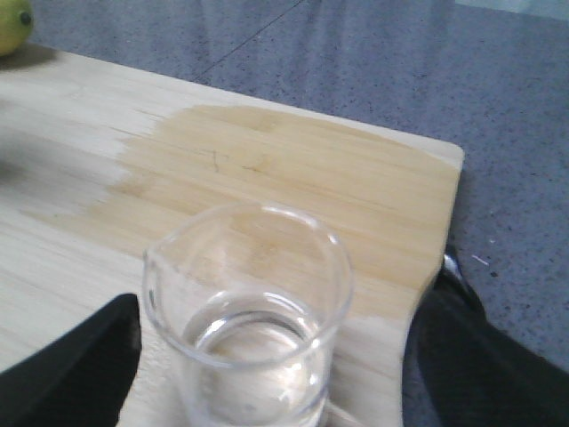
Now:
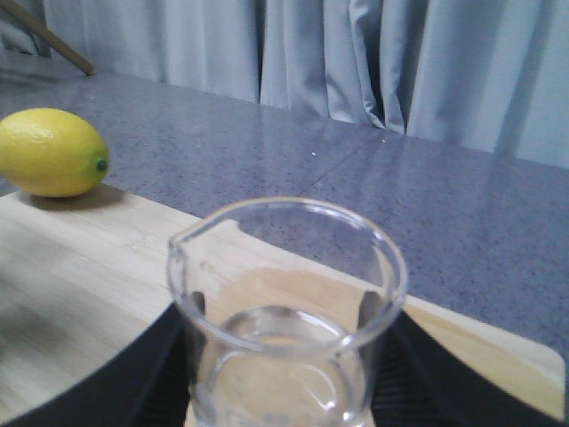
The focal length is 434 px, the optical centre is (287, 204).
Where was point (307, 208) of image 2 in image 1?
moved
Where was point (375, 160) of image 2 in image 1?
[315, 12]
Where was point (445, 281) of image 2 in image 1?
[374, 110]
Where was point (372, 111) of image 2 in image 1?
out of view
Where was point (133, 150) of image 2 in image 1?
[60, 16]
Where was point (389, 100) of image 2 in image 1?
out of view
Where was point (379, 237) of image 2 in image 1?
moved
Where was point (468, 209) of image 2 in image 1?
[402, 50]
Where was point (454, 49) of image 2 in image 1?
out of view
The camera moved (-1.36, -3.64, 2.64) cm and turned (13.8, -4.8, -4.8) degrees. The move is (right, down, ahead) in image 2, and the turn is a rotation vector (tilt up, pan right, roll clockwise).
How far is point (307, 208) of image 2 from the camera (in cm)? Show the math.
In image 1: it moved, so can't triangulate
Depth: about 11.3 cm
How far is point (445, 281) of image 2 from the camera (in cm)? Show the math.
In image 1: (374, 110)
Lens distortion: small
Corrected for the turn = (374, 110) rotated by (-13.8, 4.8, 4.8) degrees = (414, 224)
Shift in y = 224 - 281 = -57 px
Pixels from centre = 224 - 204 = 20 px
Depth = (focal length * move down - pixels from centre * move ahead) / shift = (434 * (-3.64) - 20 * 2.64) / (-57) = (-1579.76 - 52.8) / (-57) = -1632.56 / (-57) = 28.6 cm
